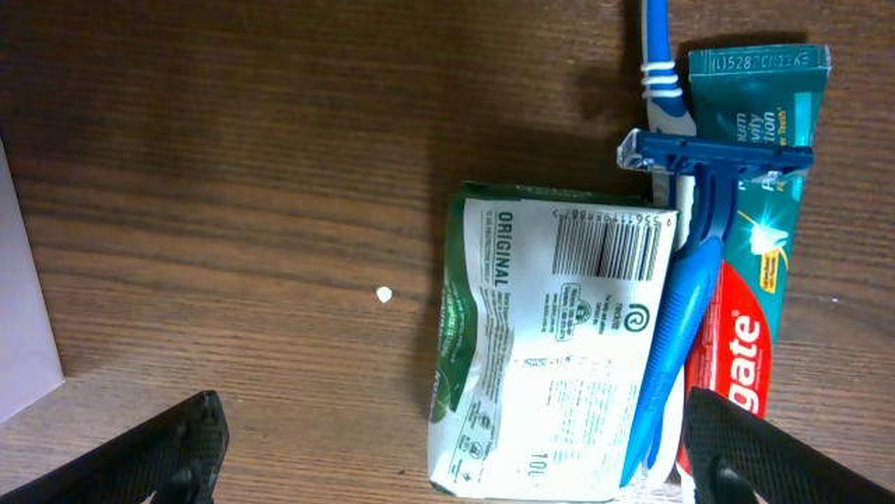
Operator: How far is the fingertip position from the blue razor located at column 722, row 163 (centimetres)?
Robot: Around 8.8 centimetres
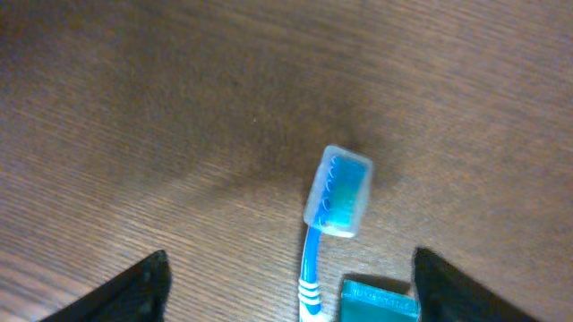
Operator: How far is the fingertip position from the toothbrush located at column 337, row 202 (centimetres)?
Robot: Around 4.1 centimetres
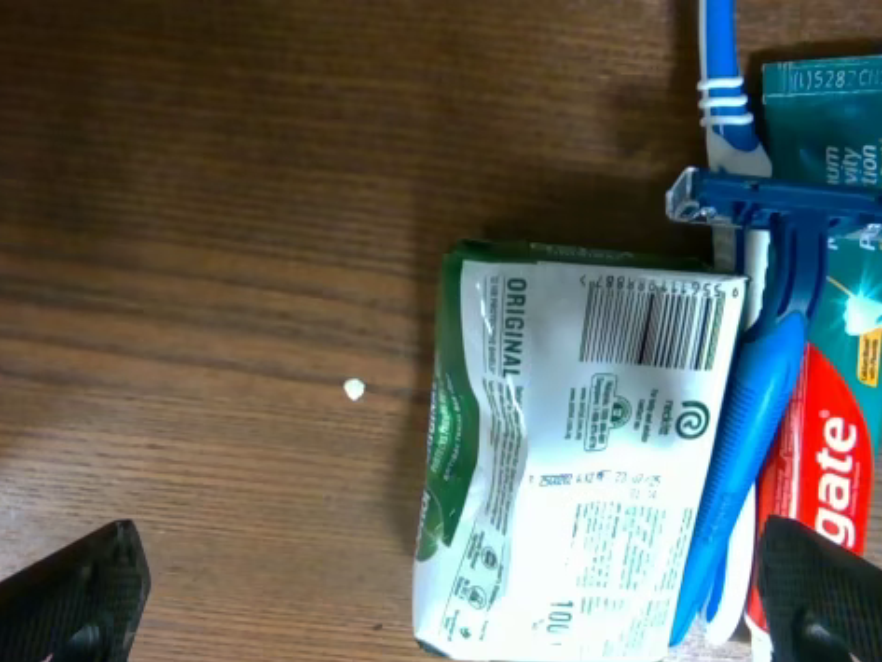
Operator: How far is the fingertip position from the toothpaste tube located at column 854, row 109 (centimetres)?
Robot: Around 11.7 centimetres
